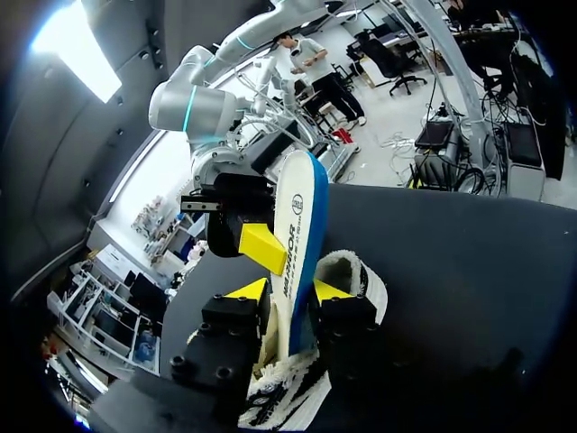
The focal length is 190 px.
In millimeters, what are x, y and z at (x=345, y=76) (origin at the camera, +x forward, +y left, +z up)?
(4160, -1542, 3796)

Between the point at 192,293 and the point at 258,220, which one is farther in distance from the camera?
the point at 192,293

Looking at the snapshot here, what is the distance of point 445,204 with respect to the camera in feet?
0.50

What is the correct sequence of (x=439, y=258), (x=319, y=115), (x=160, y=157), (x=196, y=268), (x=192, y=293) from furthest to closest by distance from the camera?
(x=160, y=157) → (x=319, y=115) → (x=196, y=268) → (x=192, y=293) → (x=439, y=258)

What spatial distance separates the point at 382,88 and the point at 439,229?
3.87 metres

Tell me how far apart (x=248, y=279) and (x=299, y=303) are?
10.03 inches

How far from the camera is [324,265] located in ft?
0.49

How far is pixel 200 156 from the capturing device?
10.96 inches

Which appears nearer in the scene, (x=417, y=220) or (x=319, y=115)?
(x=417, y=220)

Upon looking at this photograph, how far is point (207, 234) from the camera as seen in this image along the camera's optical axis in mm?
219

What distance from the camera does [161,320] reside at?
2.12 m

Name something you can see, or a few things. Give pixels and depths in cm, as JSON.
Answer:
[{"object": "insole", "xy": [295, 225], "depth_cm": 10.7}]

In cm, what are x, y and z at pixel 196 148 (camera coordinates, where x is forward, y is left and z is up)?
(30.2, 17.0, 11.6)

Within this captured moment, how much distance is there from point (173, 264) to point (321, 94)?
11.995ft

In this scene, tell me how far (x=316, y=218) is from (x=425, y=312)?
12.6cm

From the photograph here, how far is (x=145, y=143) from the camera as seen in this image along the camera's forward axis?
10.462 feet

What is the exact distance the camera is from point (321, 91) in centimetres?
201.0

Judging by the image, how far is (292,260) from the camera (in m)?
0.11
